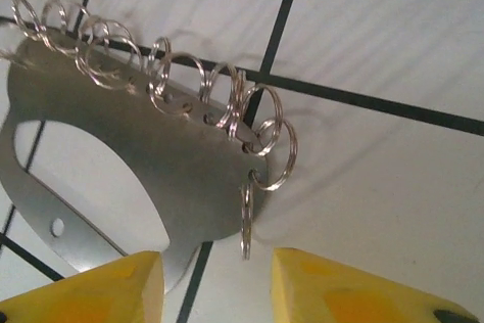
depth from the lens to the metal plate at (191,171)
Roughly 5.7 inches.

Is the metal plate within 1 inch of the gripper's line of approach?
Yes.

